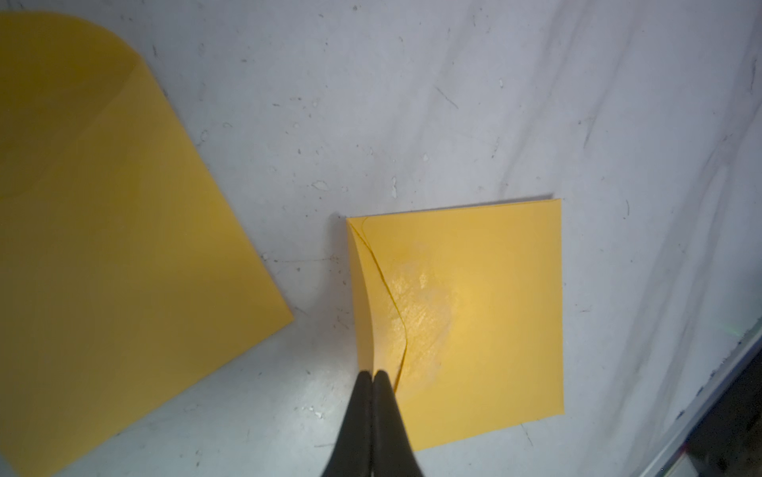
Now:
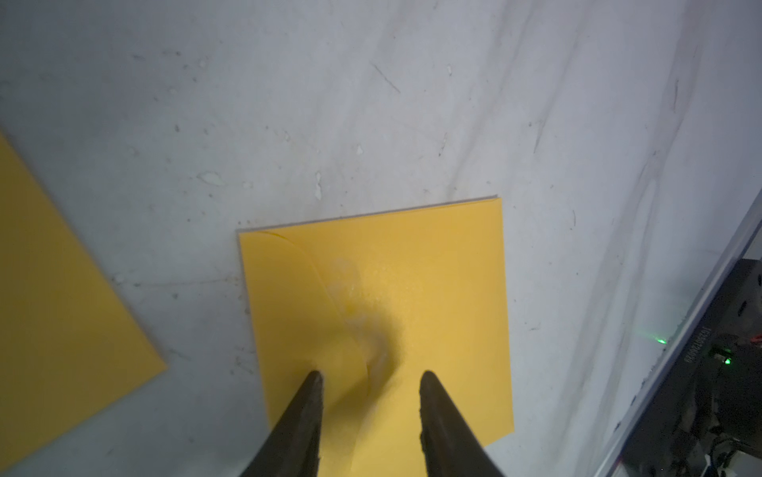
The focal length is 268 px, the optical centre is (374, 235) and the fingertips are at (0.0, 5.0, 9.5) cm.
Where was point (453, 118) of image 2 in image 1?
[505, 124]
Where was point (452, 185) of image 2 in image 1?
[504, 181]
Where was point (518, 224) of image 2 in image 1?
[568, 214]
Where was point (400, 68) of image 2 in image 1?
[458, 88]
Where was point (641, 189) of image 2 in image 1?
[708, 176]
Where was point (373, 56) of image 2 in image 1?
[435, 80]
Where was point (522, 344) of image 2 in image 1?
[573, 324]
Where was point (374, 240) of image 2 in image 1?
[438, 229]
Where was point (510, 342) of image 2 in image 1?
[561, 321]
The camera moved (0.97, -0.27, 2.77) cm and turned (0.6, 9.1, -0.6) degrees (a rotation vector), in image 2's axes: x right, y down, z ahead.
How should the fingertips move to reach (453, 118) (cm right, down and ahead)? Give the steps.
Match in image 1: (505, 124)
Lens distortion: small
Without the rotation = (505, 124) rotated by (-0.6, -9.1, 0.6) degrees = (456, 135)
Disparity in y = 135 - 118 = 17 px
Pixels from centre = 135 - 235 = -100 px
Depth = (focal length * move down - pixels from centre * move ahead) / disparity = (268 * (-0.27) - (-100) * 2.77) / 17 = (-72.36 - (-277)) / 17 = 204.64 / 17 = 12.0 cm
Right of the camera: about 3.6 cm
Down from the camera: about -4.9 cm
From the fingertips = (right, down, depth) - fingertips = (3.6, -4.9, 12.0) - (0.0, 5.0, 9.5) = (3.6, -9.9, 2.5) cm
Would closing now pinch that exact spot? no
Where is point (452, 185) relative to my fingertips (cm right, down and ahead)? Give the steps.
Match in image 1: (504, 181)
Lens distortion: small
Without the rotation = (504, 181) rotated by (-0.6, -9.1, 0.6) degrees = (455, 188)
Disparity in x = 455 - 452 = 3 px, too small to triangulate
Depth: about 11.6 cm
Right of the camera: about 3.4 cm
Down from the camera: about -2.0 cm
From the fingertips = (right, down, depth) - fingertips = (3.4, -2.0, 11.6) - (0.0, 5.0, 9.5) = (3.4, -7.0, 2.1) cm
Would closing now pinch that exact spot? no
